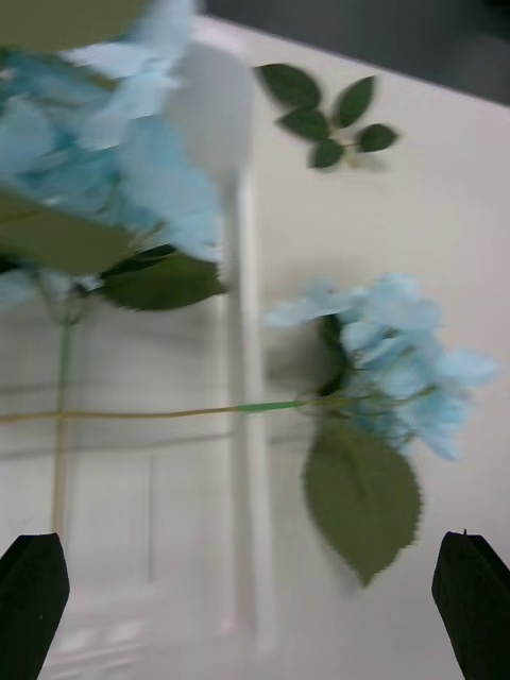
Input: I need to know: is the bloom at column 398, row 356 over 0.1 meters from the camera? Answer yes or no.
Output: yes
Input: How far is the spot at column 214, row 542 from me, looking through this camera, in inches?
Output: The depth is 10.8 inches.
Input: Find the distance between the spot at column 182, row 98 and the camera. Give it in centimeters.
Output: Its depth is about 26.1 centimeters.
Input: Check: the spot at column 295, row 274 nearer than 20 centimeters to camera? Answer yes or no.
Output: no
